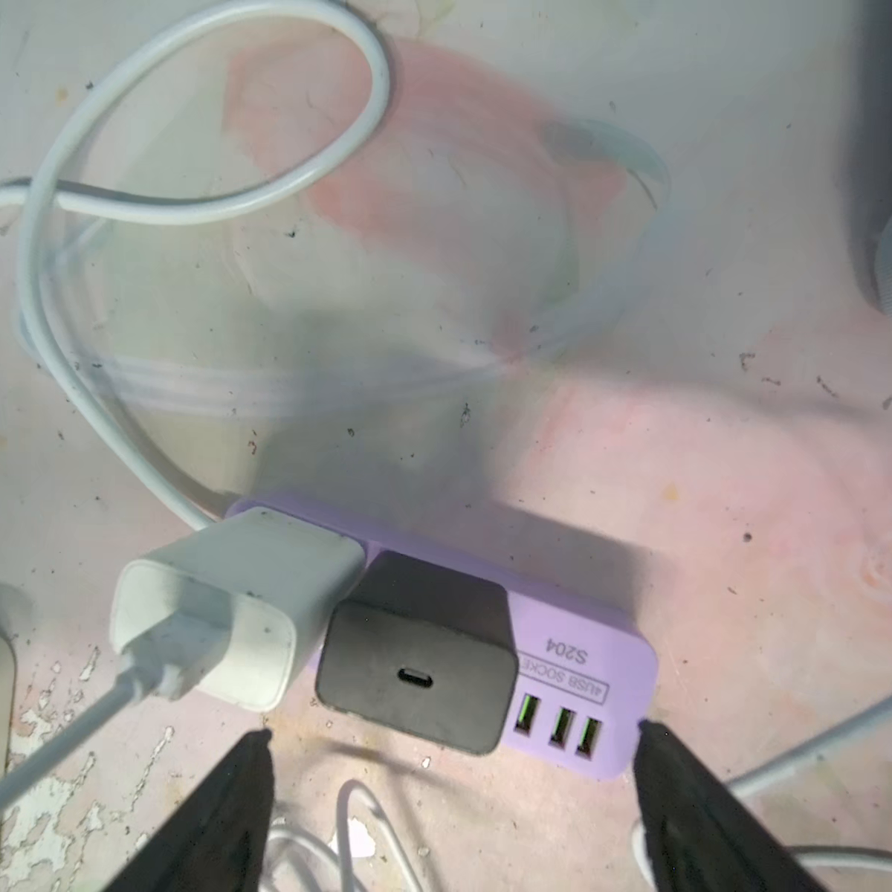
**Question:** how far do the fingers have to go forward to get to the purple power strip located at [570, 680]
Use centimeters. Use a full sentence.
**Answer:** The purple power strip located at [570, 680] lies ahead of the gripper tips, along the gripper axis, by 6.0 centimeters.

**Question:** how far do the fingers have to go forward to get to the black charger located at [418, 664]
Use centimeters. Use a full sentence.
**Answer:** The black charger located at [418, 664] lies ahead of the gripper tips, along the gripper axis, by 2.7 centimeters.

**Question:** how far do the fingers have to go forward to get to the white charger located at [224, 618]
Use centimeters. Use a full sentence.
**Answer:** The white charger located at [224, 618] lies ahead of the gripper tips, along the gripper axis, by 2.9 centimeters.

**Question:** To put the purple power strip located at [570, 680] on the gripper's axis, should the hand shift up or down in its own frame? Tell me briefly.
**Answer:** Shift down.

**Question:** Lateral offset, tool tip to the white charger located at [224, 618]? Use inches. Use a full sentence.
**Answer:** With respect to the gripper tips, the lateral displacement of the white charger located at [224, 618] is 2.1 inches to the left.

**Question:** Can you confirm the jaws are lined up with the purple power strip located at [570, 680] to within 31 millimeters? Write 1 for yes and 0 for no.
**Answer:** 0

